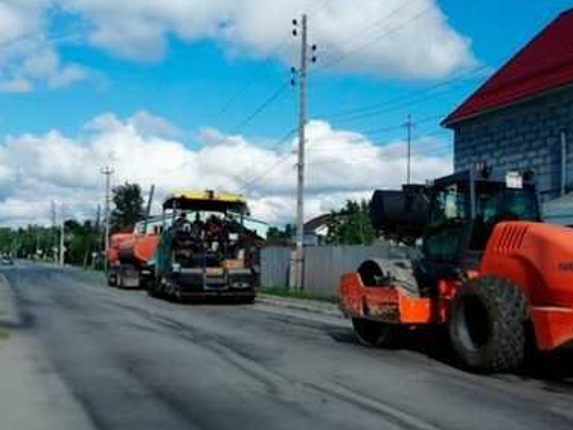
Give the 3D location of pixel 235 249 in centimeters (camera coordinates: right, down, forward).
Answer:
(-154, 103, 2800)

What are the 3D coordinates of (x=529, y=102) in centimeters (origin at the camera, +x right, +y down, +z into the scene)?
(673, -312, 2629)

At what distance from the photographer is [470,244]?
1318 centimetres

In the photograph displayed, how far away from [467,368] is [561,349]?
1314 mm

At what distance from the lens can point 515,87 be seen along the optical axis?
26.9 m

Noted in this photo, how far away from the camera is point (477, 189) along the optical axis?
531 inches

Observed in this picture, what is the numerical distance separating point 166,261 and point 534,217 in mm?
16337

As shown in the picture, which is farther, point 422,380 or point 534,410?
point 422,380

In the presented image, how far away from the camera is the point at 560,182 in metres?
25.1

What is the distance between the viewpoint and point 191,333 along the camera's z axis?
56.7 ft

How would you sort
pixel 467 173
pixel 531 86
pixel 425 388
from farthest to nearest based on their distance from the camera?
pixel 531 86
pixel 467 173
pixel 425 388

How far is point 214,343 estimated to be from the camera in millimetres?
15310

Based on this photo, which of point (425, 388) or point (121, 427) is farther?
point (425, 388)

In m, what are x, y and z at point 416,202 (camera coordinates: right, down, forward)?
(1.92, -0.20, 13.98)

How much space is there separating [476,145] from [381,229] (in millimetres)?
15404

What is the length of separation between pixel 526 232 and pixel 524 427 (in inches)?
153

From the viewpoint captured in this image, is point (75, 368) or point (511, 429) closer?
point (511, 429)

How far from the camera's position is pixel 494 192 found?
530 inches

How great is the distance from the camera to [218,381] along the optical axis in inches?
434

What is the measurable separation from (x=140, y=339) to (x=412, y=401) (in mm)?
7101

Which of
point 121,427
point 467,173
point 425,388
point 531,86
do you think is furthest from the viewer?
point 531,86

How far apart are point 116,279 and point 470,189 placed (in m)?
28.3

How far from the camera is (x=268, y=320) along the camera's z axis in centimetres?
2092
